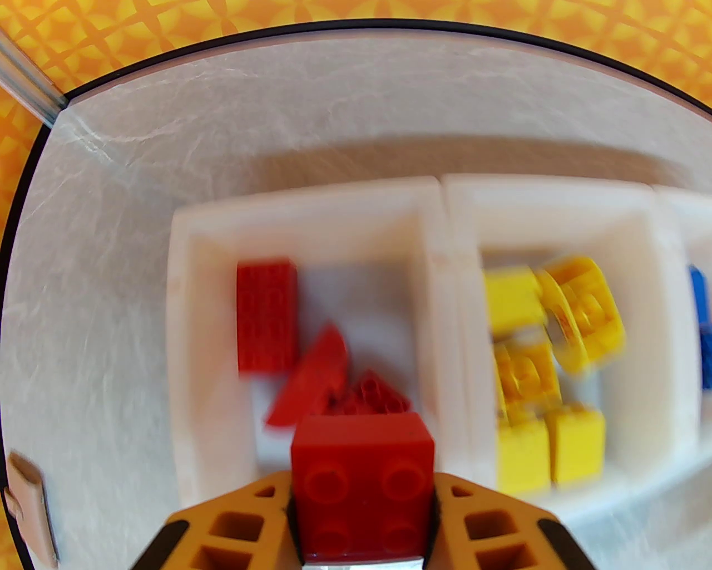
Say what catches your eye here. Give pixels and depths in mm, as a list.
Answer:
- red brick (362, 489): 72 mm

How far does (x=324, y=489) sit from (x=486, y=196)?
127mm

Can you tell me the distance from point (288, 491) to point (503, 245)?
0.573ft

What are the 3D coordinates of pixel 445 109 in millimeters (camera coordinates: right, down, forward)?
(67, -139, 242)

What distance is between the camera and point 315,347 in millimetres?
183

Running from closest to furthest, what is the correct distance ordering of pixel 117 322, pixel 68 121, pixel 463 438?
pixel 463 438
pixel 117 322
pixel 68 121

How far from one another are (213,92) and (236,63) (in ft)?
0.124

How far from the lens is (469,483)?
3.14 inches

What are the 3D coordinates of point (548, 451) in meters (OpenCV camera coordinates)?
(0.101, 0.080, 0.163)

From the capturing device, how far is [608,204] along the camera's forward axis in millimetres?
142

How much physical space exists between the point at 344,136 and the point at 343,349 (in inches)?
5.93

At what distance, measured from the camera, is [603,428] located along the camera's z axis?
16.1 cm

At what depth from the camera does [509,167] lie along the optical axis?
230 mm

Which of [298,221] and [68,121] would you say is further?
[68,121]

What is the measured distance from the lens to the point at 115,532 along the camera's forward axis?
0.202 m

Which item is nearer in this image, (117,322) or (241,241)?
(241,241)

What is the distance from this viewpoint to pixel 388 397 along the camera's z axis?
0.188 metres

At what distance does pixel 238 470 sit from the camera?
0.577 ft
